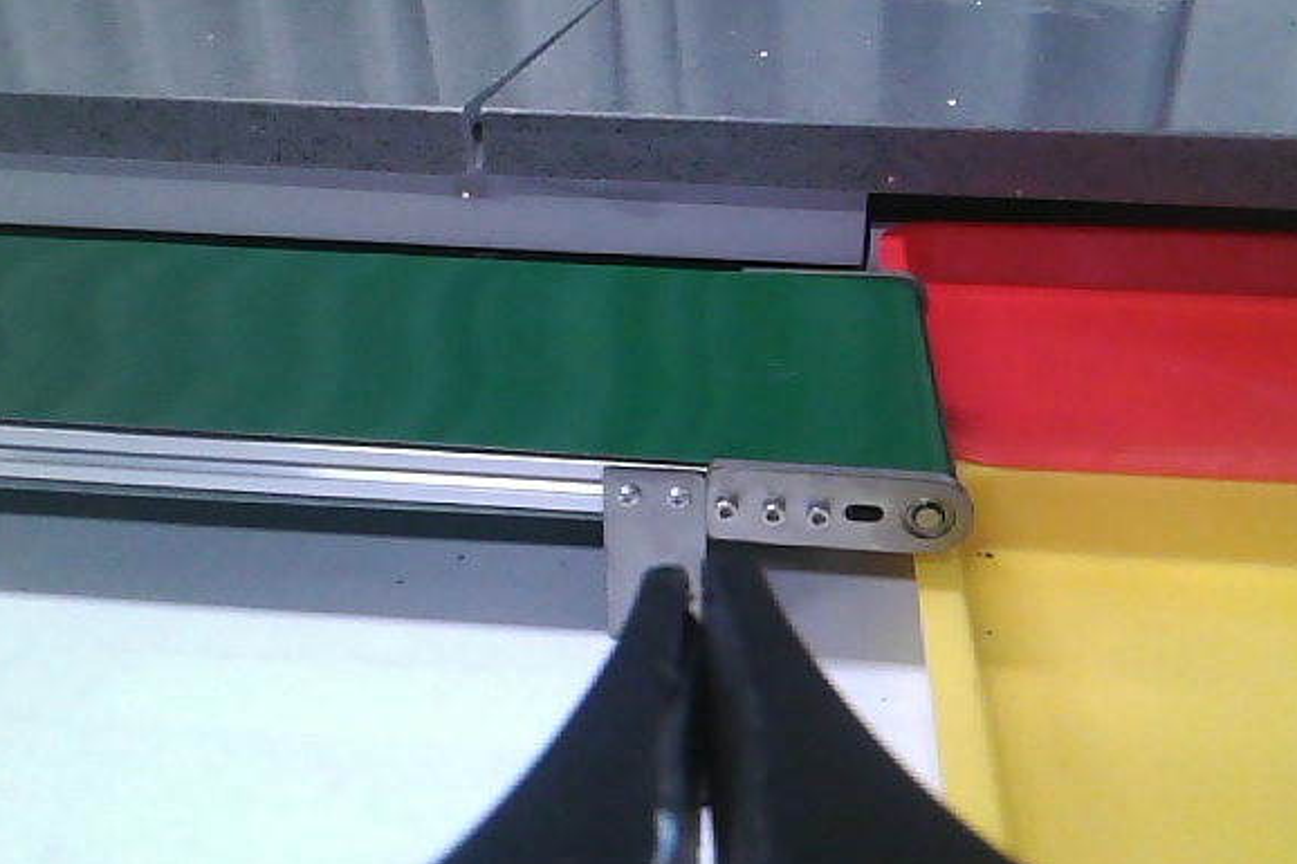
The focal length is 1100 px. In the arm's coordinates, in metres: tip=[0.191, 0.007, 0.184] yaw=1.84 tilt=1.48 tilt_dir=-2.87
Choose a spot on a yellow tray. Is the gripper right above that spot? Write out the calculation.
Yellow tray: at (1172, 658)
Spot straight below the gripper: below the image
Gap right in the image ≈ 0.146 m
Gap up in the image ≈ 0.191 m
Image right, in the arm's axes = (cos(yaw), sin(yaw)) = (cos(1.84), sin(1.84)) = (-0.266, 0.964)
Image up, in the arm's axes = (-sin(yaw), cos(yaw)) = (-0.964, -0.266)
Move = gap right × image right + gap up × image up = 0.146 × (-0.266, 0.964) + 0.191 × (-0.964, -0.266) = (-0.223, 0.090) m
Target = tip + move = (0.191, 0.007) + (-0.223, 0.090) = (-0.032, 0.097) m
Length of the move = √((-0.223)² + 0.090²) = 0.240 m
Lined up (within 0.02 m)? 0.240 ≥ 0.02, so no
